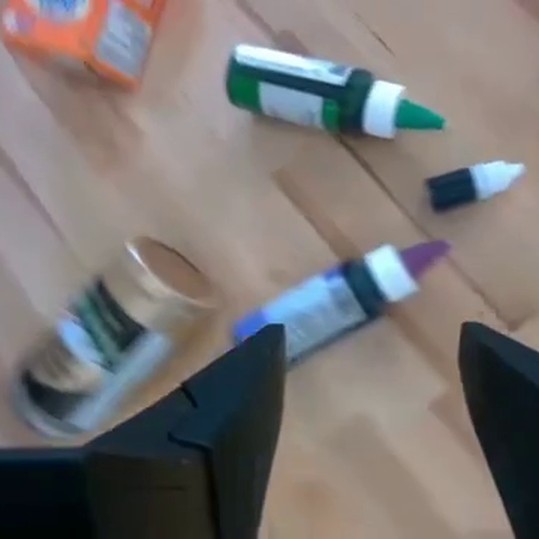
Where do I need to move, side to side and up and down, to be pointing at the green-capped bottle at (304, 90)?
0.027m left, then 0.053m up.
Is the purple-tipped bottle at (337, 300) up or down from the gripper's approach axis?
Down.
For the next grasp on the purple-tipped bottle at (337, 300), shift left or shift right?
Left.
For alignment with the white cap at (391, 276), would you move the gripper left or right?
Right.
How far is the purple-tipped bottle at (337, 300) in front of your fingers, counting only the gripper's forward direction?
~0.121m.
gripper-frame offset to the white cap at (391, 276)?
0.016m right, then 0.032m down, then 0.123m forward.
